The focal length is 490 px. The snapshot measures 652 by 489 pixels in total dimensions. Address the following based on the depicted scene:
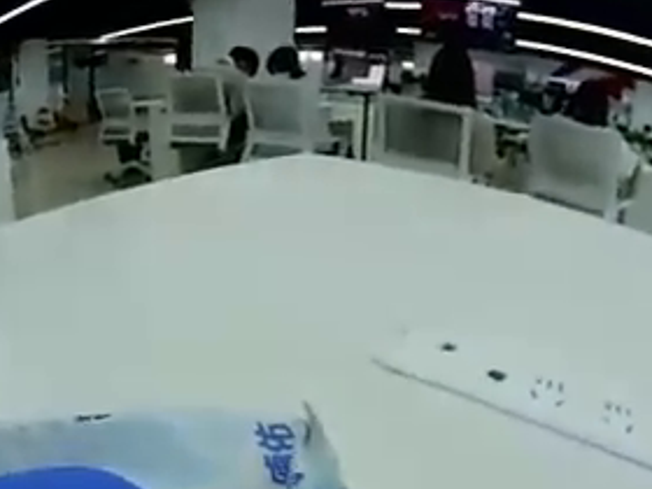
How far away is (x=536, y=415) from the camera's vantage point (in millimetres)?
222

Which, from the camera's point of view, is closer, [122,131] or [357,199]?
[357,199]

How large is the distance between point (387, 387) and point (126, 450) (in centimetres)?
13.2

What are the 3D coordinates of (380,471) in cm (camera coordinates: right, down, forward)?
(2.4, 8.9, 18.0)

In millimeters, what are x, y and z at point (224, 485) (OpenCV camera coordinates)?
(-33, 80, 146)

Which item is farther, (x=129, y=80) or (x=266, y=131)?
(x=129, y=80)

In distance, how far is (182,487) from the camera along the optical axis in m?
0.14

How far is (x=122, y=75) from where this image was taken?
15.210 feet

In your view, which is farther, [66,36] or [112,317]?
[66,36]

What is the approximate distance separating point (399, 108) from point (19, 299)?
2.17 m

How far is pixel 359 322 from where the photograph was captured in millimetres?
303

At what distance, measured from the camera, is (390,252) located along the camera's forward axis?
17.17 inches

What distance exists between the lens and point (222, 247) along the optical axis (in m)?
0.42

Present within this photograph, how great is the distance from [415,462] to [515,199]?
648 millimetres

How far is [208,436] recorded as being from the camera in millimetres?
163

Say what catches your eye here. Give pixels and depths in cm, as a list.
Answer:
- white power strip (604, 427): 21.4 cm

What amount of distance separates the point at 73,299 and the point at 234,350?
13.7cm

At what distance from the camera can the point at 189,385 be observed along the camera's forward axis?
0.743ft
